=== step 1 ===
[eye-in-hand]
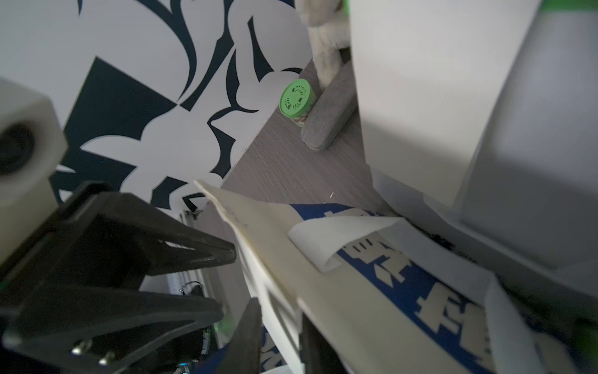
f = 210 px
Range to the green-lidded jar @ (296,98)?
0.375 m

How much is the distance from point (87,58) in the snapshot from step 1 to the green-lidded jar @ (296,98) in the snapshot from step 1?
0.339 m

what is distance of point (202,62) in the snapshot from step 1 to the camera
0.417 m

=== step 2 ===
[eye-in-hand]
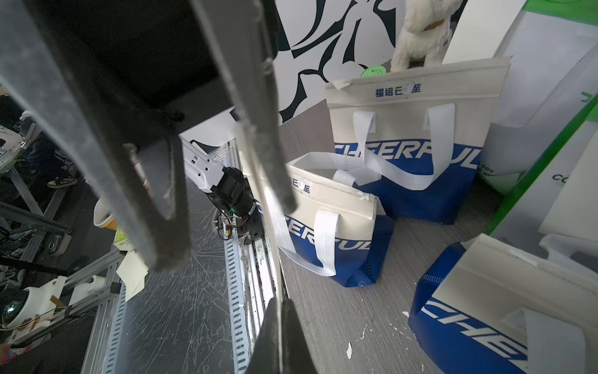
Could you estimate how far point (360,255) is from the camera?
0.298 m

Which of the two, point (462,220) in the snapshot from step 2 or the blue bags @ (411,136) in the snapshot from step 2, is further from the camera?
point (462,220) in the snapshot from step 2

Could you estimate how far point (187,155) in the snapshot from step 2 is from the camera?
0.427 m

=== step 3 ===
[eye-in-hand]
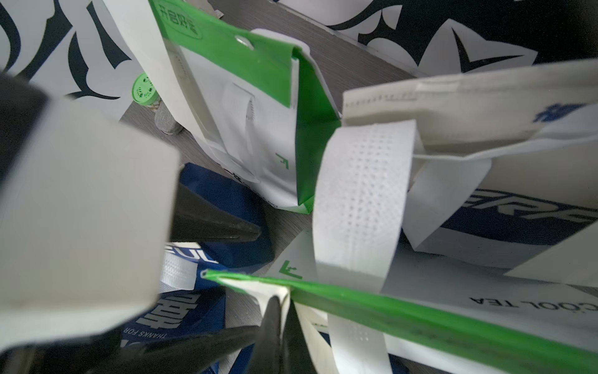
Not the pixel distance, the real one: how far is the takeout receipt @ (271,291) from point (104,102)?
0.673 m

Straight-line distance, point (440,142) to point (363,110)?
0.037 m

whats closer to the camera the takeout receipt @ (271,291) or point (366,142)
point (366,142)

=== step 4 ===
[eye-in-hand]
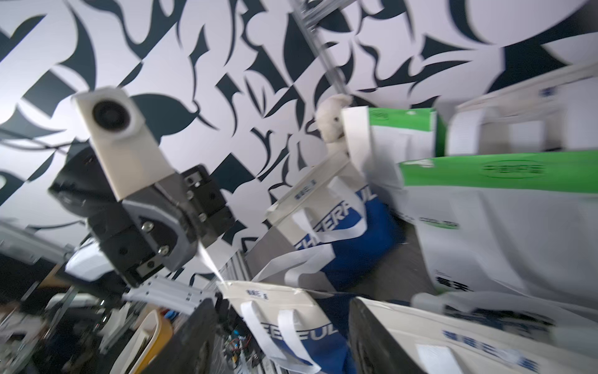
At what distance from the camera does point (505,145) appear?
0.230 m

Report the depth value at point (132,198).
0.155 m

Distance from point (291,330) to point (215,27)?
0.741 m

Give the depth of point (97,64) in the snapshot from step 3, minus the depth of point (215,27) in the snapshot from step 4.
-0.145 m

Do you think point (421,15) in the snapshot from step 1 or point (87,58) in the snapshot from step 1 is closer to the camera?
point (421,15) in the snapshot from step 1

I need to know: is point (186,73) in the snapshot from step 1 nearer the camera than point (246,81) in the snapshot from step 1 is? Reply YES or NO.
YES

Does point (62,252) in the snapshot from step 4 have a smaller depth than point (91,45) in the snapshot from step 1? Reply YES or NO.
NO

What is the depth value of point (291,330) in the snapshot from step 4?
0.289 m

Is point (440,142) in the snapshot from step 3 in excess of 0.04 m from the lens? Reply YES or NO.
YES

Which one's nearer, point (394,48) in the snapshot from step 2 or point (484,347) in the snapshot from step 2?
point (484,347) in the snapshot from step 2

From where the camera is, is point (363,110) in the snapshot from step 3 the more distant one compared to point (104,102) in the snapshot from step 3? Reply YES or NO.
NO

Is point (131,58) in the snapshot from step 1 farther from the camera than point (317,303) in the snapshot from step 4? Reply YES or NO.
YES

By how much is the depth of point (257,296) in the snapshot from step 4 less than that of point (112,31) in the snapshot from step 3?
0.132 m

